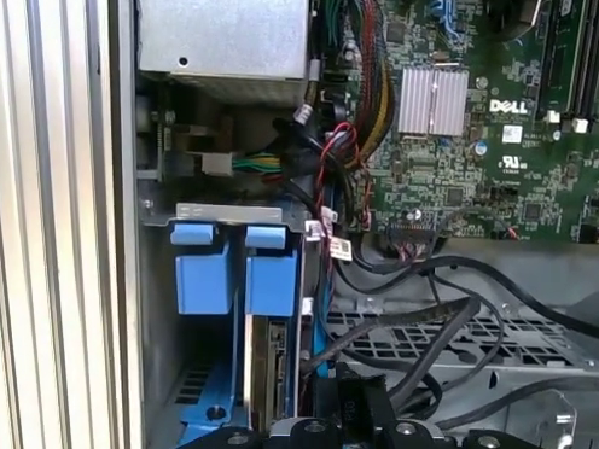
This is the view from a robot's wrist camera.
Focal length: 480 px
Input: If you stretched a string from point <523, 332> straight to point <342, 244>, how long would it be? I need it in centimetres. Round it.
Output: 15 centimetres.
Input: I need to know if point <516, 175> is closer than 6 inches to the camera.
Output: No.
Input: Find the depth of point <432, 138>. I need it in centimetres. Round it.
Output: 33 centimetres.
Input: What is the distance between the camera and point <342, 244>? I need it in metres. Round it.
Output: 0.30 metres.
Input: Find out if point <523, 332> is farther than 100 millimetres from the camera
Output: Yes.
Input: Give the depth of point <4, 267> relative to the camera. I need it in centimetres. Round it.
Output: 35 centimetres.
